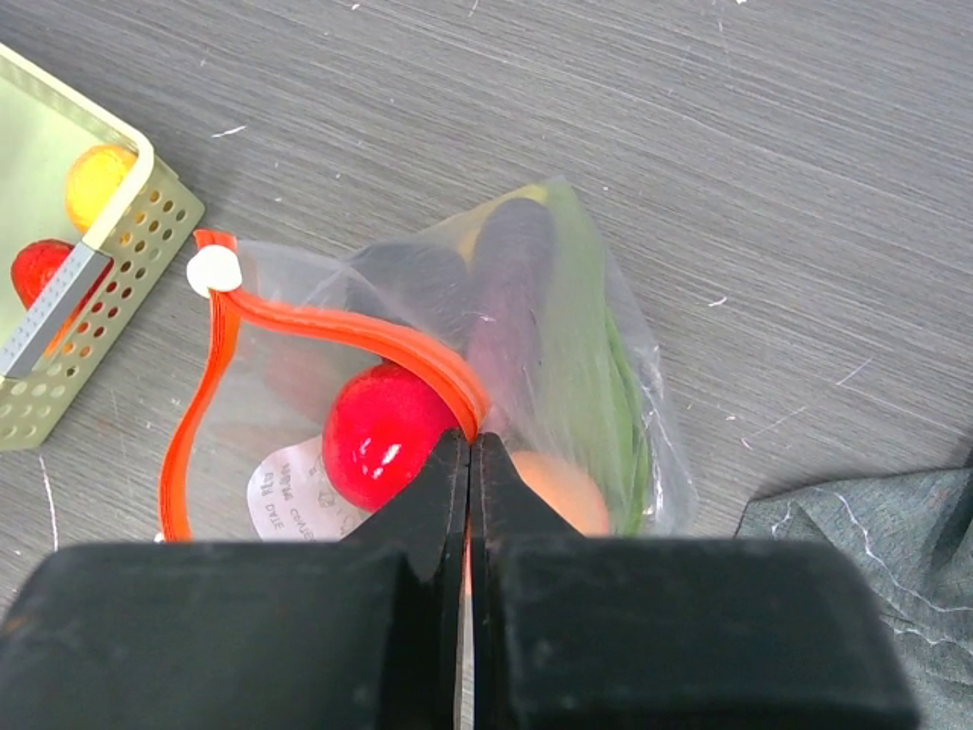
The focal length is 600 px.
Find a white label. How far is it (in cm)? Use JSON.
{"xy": [297, 487], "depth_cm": 28.5}
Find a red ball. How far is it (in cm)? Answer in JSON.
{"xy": [380, 434], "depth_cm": 27.3}
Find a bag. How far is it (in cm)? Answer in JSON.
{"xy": [566, 327], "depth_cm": 36.5}
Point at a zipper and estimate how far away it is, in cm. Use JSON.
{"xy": [304, 327], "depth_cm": 16.1}
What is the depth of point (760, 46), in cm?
39.4
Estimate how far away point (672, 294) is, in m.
0.377
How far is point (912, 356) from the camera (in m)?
0.365
